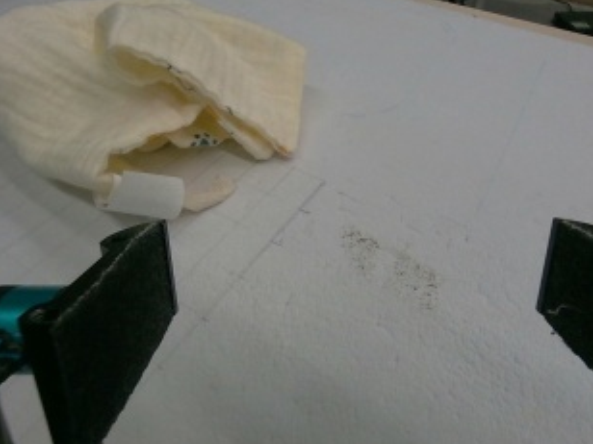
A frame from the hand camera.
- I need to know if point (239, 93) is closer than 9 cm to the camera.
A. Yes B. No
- B
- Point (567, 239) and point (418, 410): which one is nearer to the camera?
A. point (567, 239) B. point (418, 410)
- A
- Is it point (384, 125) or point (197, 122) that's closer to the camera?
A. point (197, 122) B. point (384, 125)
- A
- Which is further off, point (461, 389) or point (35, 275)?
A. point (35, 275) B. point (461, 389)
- A
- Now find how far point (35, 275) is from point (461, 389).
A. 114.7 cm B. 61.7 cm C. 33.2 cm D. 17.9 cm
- D
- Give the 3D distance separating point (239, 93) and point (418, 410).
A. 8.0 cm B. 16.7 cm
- B
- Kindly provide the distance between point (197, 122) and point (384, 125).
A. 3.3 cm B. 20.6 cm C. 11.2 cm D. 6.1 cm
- C
